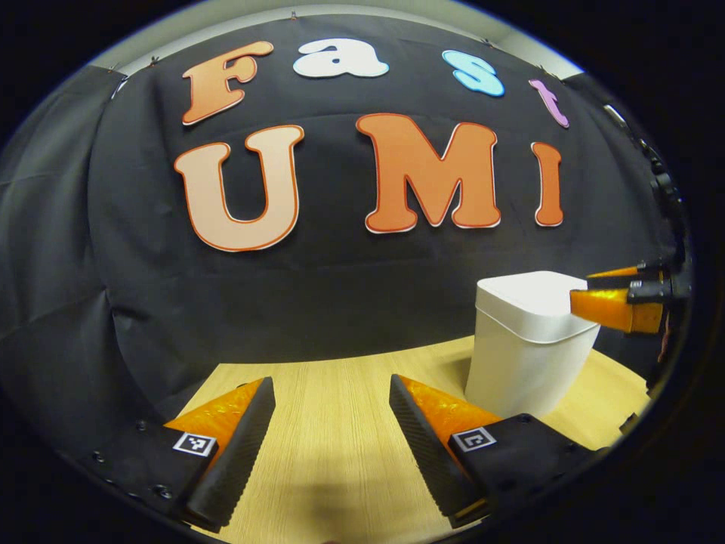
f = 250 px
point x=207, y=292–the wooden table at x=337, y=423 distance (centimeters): 46.3
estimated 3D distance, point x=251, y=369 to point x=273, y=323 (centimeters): 19.4
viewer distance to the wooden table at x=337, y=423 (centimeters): 39.2
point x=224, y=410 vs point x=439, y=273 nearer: point x=224, y=410
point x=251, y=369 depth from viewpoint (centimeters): 58.9
